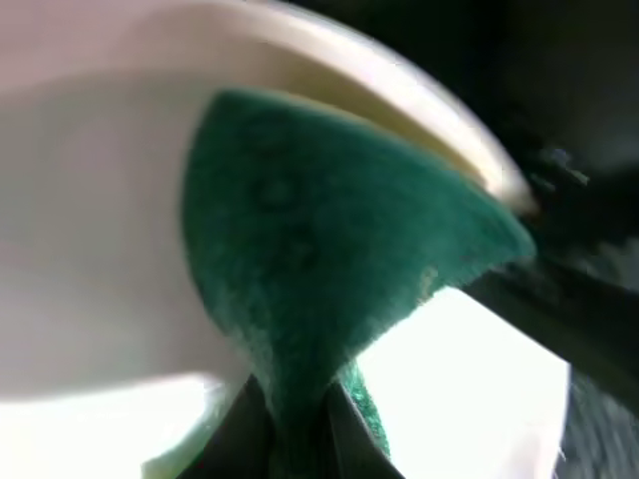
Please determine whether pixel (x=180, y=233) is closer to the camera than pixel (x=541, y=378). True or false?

True.

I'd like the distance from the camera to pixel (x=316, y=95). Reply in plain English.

Its depth is about 0.092 metres.

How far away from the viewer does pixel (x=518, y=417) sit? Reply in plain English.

It's roughly 0.136 metres from the lens.

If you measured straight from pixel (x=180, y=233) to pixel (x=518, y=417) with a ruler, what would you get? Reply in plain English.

Close to 0.115 metres.

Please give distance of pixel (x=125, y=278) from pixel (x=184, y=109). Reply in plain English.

It comes to 0.041 metres.

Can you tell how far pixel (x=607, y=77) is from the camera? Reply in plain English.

0.121 metres from the camera.

